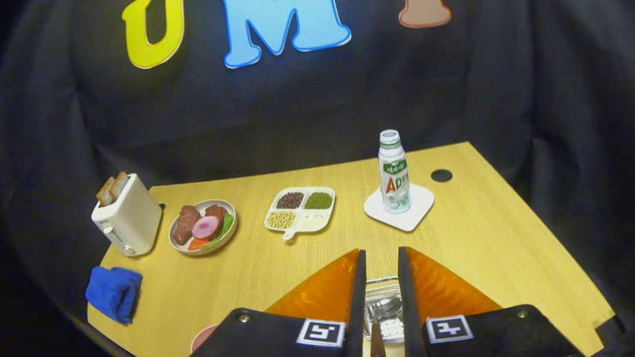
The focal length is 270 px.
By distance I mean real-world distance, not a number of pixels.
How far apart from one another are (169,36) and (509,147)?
1190 mm

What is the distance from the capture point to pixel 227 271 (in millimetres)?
523

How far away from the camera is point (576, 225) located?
0.468 meters

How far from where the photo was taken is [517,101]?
0.609m

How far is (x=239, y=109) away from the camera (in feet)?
2.508

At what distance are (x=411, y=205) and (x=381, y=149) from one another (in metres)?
0.168

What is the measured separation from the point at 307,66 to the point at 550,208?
877 mm

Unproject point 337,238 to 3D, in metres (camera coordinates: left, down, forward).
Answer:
(-0.037, 0.142, 0.541)

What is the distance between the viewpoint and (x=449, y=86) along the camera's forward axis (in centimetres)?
65.6

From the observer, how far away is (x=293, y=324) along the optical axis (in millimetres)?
79

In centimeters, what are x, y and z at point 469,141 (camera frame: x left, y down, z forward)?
(-48.0, -12.7, 73.6)

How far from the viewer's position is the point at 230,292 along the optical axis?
18.51 inches

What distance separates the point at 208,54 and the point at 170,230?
0.570 metres

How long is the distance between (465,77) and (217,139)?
80.5 centimetres

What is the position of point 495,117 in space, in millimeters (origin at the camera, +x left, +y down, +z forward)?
(-541, -209, 664)

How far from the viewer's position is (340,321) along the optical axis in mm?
85

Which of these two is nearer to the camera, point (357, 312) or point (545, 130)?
point (357, 312)

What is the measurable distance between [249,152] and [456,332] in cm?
83.8

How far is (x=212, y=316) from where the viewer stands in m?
0.419

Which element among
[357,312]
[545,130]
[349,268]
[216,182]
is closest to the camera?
[357,312]

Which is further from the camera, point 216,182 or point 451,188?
point 216,182

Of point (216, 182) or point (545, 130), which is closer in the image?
point (545, 130)

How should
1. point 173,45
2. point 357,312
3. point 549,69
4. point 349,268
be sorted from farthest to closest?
point 173,45
point 549,69
point 349,268
point 357,312
